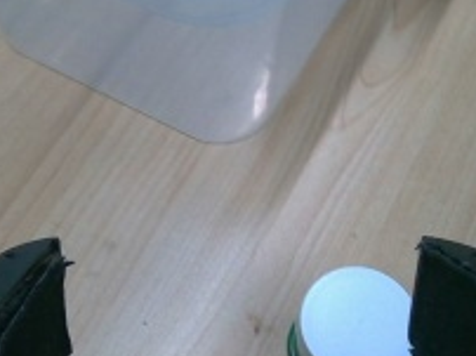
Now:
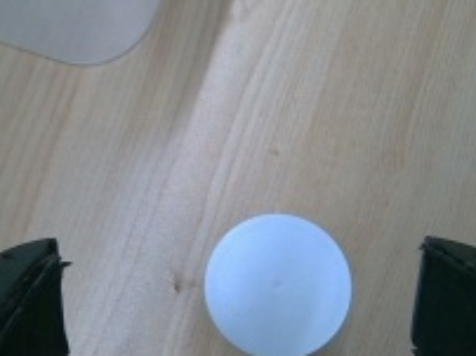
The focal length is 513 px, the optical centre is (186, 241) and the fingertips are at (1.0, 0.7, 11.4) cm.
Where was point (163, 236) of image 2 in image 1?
[251, 286]
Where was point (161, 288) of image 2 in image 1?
[242, 328]
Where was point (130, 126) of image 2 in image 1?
[238, 195]
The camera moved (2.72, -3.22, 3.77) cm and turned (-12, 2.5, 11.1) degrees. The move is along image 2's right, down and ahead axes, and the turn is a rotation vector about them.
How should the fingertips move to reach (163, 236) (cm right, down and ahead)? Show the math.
Same point in image 1: (251, 286)
Lens distortion: small
With the camera's turn undone = (251, 286) rotated by (12, -2.5, -11.1) degrees = (226, 168)
Disparity in y = 168 - 236 = -68 px
Pixels from centre = 168 - 241 = -73 px
Depth = (focal length * move down - pixels from centre * move ahead) / disparity = (513 * (-3.22) - (-73) * 3.77) / (-68) = (-1651.86 - (-275.21)) / (-68) = -1376.65 / (-68) = 20.2 cm
Right of the camera = (x - centre x) * depth / focal length = (163 - 186) * 20.2 / 513 = -0.9 cm
Down from the camera = (y - centre y) * depth / focal length = (236 - 241) * 20.2 / 513 = -0.2 cm
Offset = (right, down, depth) - fingertips = (-0.9, -0.2, 20.2) - (1.0, 0.7, 11.4) = (-1.9, -0.9, 8.8) cm
Is that point where the fingertips would close? no
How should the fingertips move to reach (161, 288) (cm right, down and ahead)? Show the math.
Same point in image 1: (242, 328)
Lens distortion: small
With the camera's turn undone = (242, 328) rotated by (12, -2.5, -11.1) degrees = (224, 210)
Disparity in y = 210 - 288 = -78 px
Pixels from centre = 210 - 241 = -31 px
Depth = (focal length * move down - pixels from centre * move ahead) / disparity = (513 * (-3.22) - (-31) * 3.77) / (-78) = (-1651.86 - (-116.87)) / (-78) = -1534.99 / (-78) = 19.7 cm
Right of the camera = (x - centre x) * depth / focal length = (161 - 186) * 19.7 / 513 = -1.0 cm
Down from the camera = (y - centre y) * depth / focal length = (288 - 241) * 19.7 / 513 = 1.8 cm
Offset = (right, down, depth) - fingertips = (-1.0, 1.8, 19.7) - (1.0, 0.7, 11.4) = (-2.0, 1.1, 8.3) cm
Is that point where the fingertips would close? no
